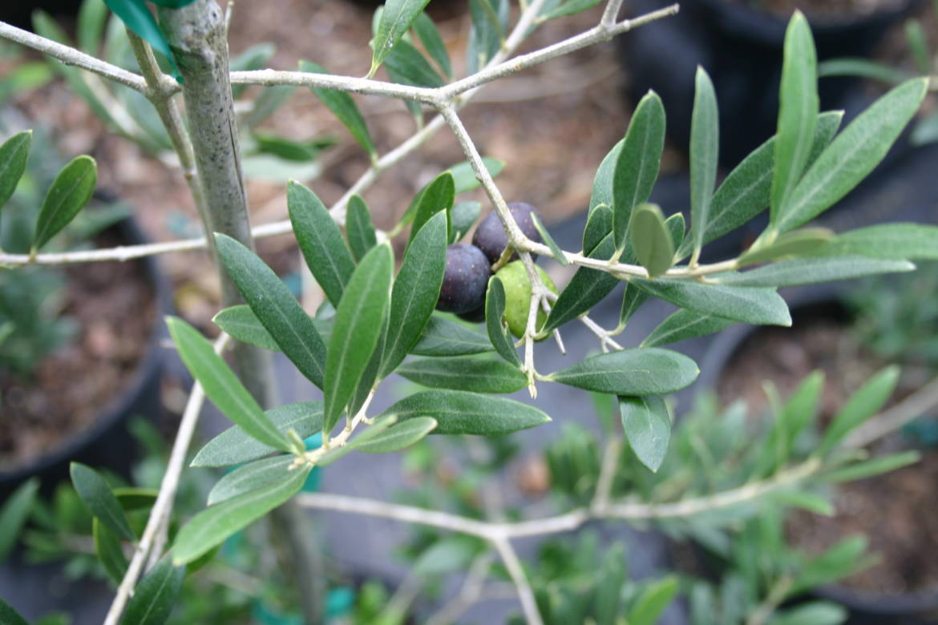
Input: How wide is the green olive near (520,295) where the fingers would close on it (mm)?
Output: 13
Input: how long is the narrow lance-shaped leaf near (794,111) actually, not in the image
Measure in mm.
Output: 40
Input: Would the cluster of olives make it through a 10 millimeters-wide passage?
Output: no
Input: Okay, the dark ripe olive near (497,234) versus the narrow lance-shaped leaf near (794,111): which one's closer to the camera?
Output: narrow lance-shaped leaf
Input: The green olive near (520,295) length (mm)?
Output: 18
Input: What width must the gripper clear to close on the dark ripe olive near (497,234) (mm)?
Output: 12
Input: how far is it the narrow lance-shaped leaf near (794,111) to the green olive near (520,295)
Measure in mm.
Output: 78
